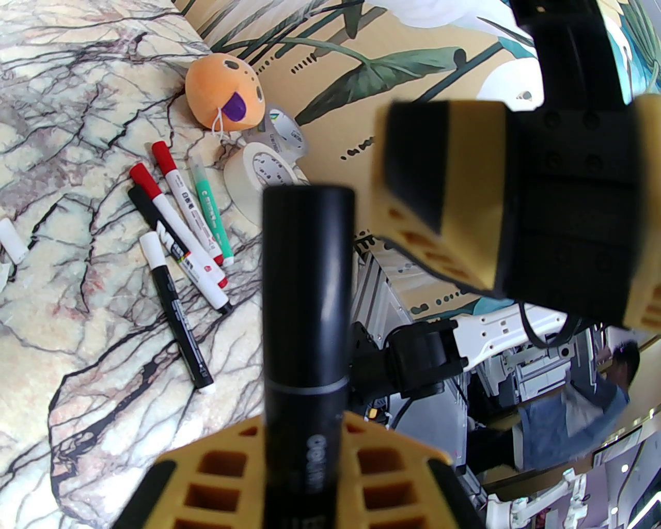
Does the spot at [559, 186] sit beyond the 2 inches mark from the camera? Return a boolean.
True
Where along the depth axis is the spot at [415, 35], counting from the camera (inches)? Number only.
19.0
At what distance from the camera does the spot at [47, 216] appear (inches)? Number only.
8.2
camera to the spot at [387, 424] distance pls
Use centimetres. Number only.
45.3
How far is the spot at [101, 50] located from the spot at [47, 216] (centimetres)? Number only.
25.5
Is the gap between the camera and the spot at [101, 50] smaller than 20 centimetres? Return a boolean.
False
